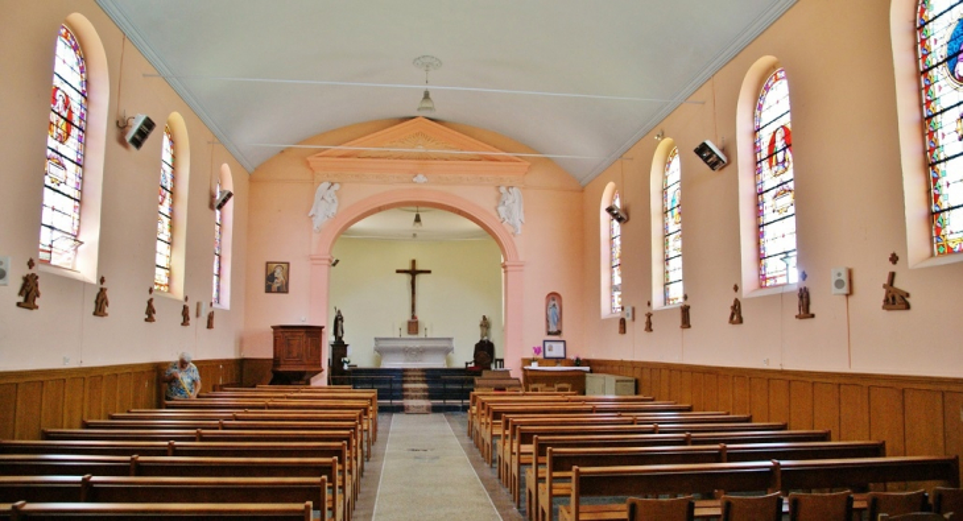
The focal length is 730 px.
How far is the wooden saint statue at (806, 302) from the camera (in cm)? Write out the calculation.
Edges: (801, 286), (805, 319)
Actual span ≈ 34.4 cm
Span in pixels = √((805 − 801)² + (319 − 286)²) = 33 px
Depth = focal length × actual span ÷ span in pixels = 730 × 34.4 ÷ 33 = 761.0 cm
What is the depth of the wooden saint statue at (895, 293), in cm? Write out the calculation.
Edges: (893, 271), (893, 311)
Actual span ≈ 33.9 cm
Span in pixels = 311 − 271 = 40 px
Depth = focal length × actual span ÷ span in pixels = 730 × 33.9 ÷ 40 = 618.7 cm
